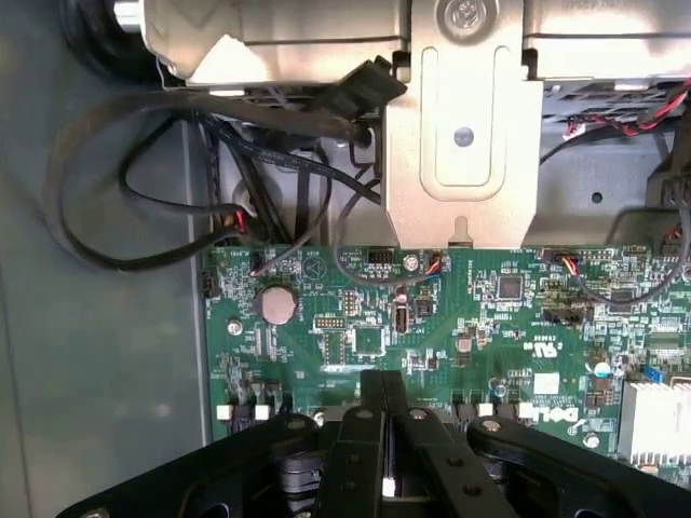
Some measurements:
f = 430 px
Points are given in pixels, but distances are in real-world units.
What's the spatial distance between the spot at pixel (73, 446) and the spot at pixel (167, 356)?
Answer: roughly 65 millimeters
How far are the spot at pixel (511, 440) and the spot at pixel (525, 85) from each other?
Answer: roughly 102 millimeters
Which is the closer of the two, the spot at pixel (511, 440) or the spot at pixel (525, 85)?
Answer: the spot at pixel (511, 440)
